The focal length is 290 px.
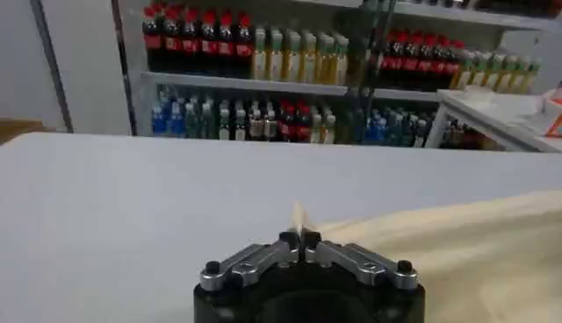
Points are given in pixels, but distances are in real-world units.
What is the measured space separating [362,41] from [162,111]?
906mm

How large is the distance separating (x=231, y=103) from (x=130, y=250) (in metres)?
1.187

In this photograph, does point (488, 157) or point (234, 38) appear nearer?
point (488, 157)

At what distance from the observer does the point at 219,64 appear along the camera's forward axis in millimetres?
1236

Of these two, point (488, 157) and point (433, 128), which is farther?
point (433, 128)

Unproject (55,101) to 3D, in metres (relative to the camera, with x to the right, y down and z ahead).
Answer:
(-1.399, -0.396, 1.776)

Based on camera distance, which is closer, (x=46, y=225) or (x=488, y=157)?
(x=46, y=225)

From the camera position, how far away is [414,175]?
1.732 ft

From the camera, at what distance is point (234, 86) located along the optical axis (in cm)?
123.5

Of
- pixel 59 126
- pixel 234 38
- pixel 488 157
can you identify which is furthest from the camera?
pixel 59 126

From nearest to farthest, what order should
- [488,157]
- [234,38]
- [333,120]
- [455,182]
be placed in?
1. [455,182]
2. [488,157]
3. [234,38]
4. [333,120]

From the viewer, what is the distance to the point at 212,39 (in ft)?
3.835

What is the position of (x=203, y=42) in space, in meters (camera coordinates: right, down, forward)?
(-0.318, -0.496, 1.165)

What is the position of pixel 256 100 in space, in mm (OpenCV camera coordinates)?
(-127, -327, 1462)

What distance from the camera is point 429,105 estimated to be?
1542 mm

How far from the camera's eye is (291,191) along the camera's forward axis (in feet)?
1.436

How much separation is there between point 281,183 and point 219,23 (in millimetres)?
975

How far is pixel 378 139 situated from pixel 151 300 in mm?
1343

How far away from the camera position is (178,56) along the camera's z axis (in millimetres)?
1193

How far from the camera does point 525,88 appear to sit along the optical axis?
1426mm

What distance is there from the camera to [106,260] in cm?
29.3

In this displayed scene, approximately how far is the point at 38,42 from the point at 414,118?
6.836 feet

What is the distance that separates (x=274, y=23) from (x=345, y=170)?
1.184 m
